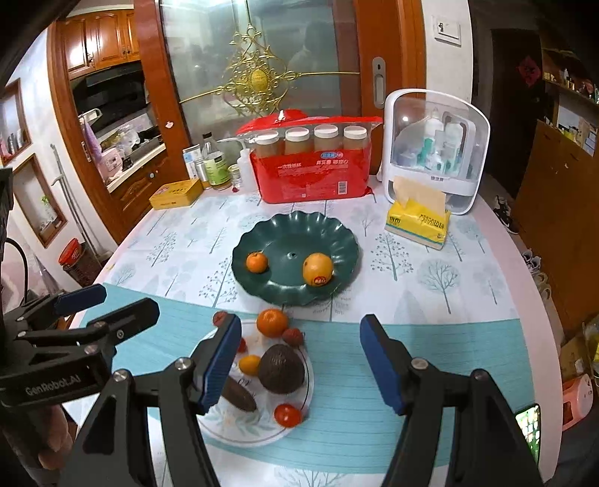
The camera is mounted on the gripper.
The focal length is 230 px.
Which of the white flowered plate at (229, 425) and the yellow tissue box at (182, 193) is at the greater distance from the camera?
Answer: yellow tissue box
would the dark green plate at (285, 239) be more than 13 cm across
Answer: yes
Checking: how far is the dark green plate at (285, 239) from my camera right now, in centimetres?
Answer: 48.0
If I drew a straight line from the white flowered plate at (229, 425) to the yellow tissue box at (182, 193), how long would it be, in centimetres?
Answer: 64.4
